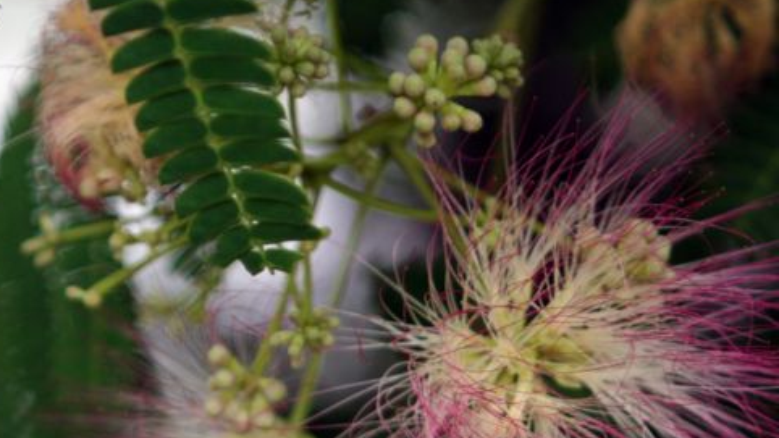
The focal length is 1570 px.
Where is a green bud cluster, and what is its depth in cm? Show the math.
Position in the image: (451, 83)
Edge pixels: (393, 110), (519, 50)
Apparent size = √((519 - 393)² + (110 - 50)²) = 140 px
Physical size ≈ 1.7 cm
Distance = focal length × physical size / apparent size = 1570 × 1.7 / 140 = 19.1 cm
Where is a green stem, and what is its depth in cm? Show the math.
Position in the image: (354, 238)
Edge pixels: (333, 306), (383, 164)
Apparent size = √((383 - 333)² + (306 - 164)²) = 151 px
Physical size ≈ 2.0 cm
Distance = focal length × physical size / apparent size = 1570 × 2.0 / 151 = 20.8 cm
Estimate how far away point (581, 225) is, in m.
0.19
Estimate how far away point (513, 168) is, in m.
0.19
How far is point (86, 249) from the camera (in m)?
0.22
